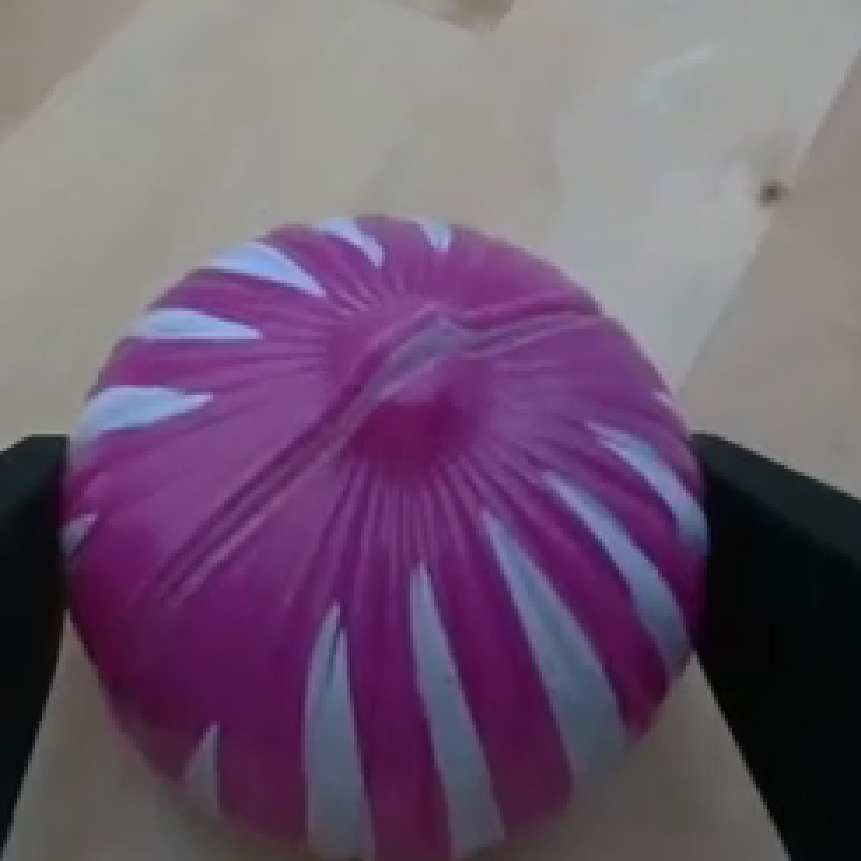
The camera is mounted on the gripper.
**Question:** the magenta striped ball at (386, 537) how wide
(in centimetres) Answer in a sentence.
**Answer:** The width across the magenta striped ball at (386, 537) works out to 4.9 cm.

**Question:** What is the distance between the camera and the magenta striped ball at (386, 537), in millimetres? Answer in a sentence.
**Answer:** The magenta striped ball at (386, 537) sits 79 mm from the camera.

